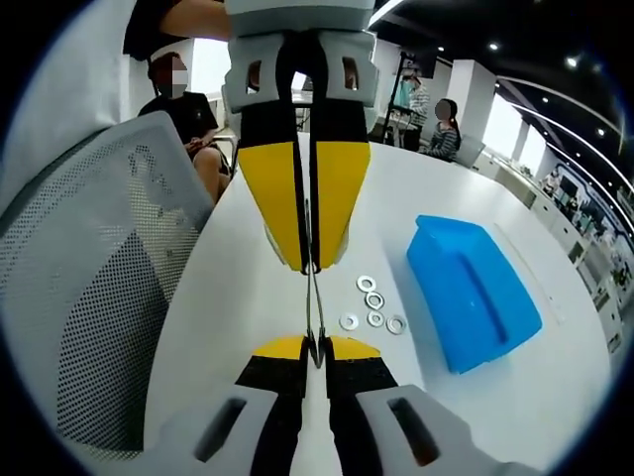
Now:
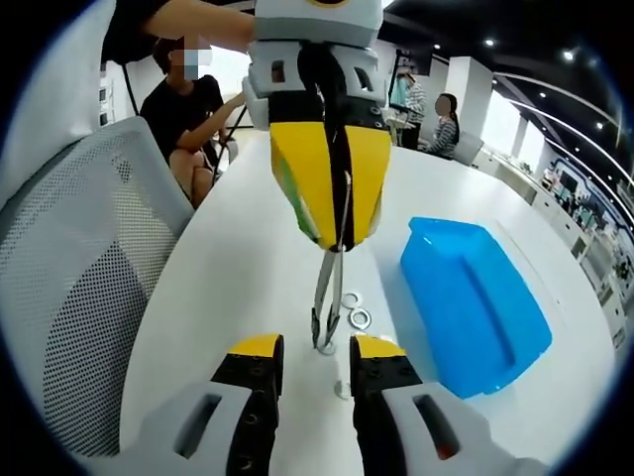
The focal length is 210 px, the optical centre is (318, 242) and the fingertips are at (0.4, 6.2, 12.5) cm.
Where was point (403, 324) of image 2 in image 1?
[411, 306]
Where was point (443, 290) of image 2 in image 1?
[446, 276]
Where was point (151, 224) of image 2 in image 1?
[173, 217]
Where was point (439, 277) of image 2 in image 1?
[441, 269]
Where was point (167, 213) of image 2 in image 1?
[190, 206]
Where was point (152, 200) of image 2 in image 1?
[174, 193]
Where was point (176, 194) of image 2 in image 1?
[198, 188]
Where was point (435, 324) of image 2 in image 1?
[438, 308]
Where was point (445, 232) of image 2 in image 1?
[447, 229]
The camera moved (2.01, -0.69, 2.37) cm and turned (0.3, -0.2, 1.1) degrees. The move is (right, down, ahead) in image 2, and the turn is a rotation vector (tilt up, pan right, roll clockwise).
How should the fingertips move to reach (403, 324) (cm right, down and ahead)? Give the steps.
Same point in image 1: (411, 306)
Lens distortion: large, but it mostly cancels out here
With the camera's turn undone = (411, 306) rotated by (-0.3, 0.2, -1.1) degrees = (413, 305)
Parallax in y = 305 - 324 = -19 px
Pixels from centre = 305 - 242 = 63 px
Depth = (focal length * move down - pixels from centre * move ahead) / parallax = (210 * (-0.69) - 63 * 2.37) / (-19) = (-144.9 - 149.31) / (-19) = -294.21 / (-19) = 15.5 cm
Right of the camera: about 7.1 cm
Down from the camera: about 6.9 cm
From the fingertips = (right, down, depth) - fingertips = (7.1, 6.9, 15.5) - (0.4, 6.2, 12.5) = (6.7, 0.7, 3.0) cm
Would the fingertips close on that exact spot? no
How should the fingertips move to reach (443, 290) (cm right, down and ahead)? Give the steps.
Same point in image 1: (446, 276)
Lens distortion: too large to triangulate
Depth by eye: about 13.6 cm
Right of the camera: about 9.5 cm
Down from the camera: about 3.6 cm
From the fingertips = (right, down, depth) - fingertips = (9.5, 3.6, 13.6) - (0.4, 6.2, 12.5) = (9.1, -2.6, 1.1) cm
Would the fingertips close on that exact spot? no
